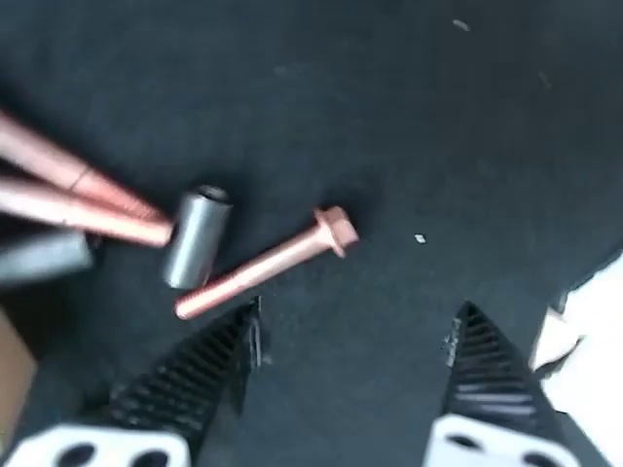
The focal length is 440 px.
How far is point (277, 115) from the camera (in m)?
0.148
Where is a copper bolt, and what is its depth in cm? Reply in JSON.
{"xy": [268, 263], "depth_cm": 17.7}
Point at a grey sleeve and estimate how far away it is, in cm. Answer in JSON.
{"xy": [195, 236], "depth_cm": 16.1}
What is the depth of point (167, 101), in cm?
14.0
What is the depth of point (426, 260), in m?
0.196
